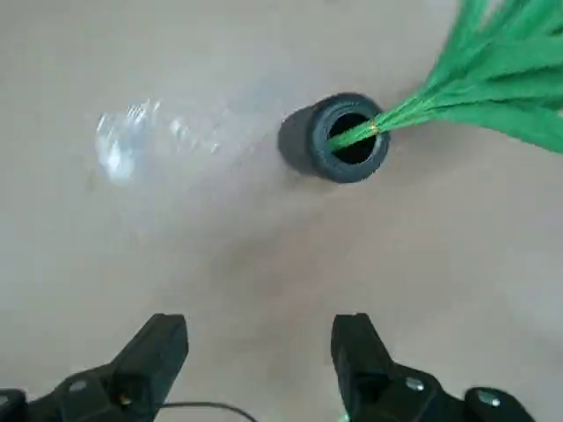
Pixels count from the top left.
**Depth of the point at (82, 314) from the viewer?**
about 0.537 meters

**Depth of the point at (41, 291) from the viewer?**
about 0.521 meters

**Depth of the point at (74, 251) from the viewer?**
about 0.517 meters

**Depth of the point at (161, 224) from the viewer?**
about 0.527 meters

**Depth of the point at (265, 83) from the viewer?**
about 0.509 meters

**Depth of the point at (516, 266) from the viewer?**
about 0.629 meters

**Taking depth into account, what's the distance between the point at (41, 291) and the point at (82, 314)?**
about 0.069 meters

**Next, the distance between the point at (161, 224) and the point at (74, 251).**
about 0.137 meters

